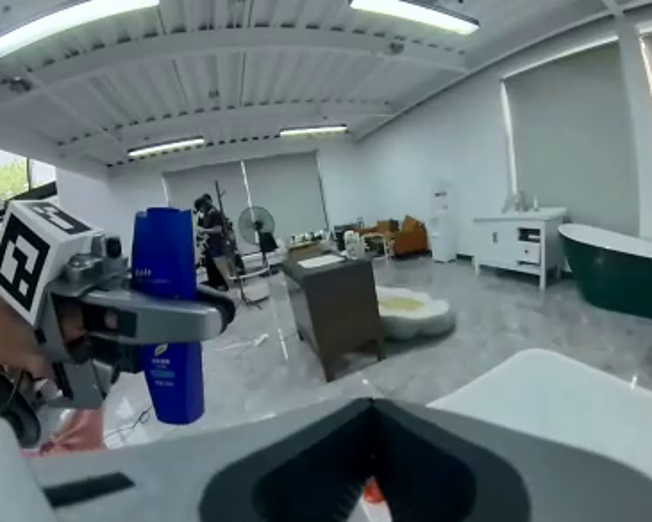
Let me check the distance from pixel (322, 86) to pixel (458, 63). In cm, please.
Answer: The segment joining pixel (322, 86) and pixel (458, 63) has a length of 201 cm.
Find the distance between pixel (322, 86) and the camera. In cm, please.
Answer: Pixel (322, 86) has a depth from the camera of 380 cm.
How far is pixel (458, 63) from where the picture was taken, in cm?
Answer: From the look of it, pixel (458, 63) is 290 cm from the camera.
Give the 3D distance separating pixel (579, 199) and pixel (426, 177). In cm, please.
Answer: Pixel (579, 199) and pixel (426, 177) are 277 cm apart.
Pixel (588, 134) is how far from the camera, in cm?
Answer: Along the camera's viewing axis, pixel (588, 134) is 198 cm out.
Find the distance between pixel (426, 177) and the camera. In cm, please.
Answer: The camera sees pixel (426, 177) at a depth of 467 cm.
What is the depth value of pixel (626, 281), in cm?
Answer: From the lens, pixel (626, 281) is about 141 cm away.
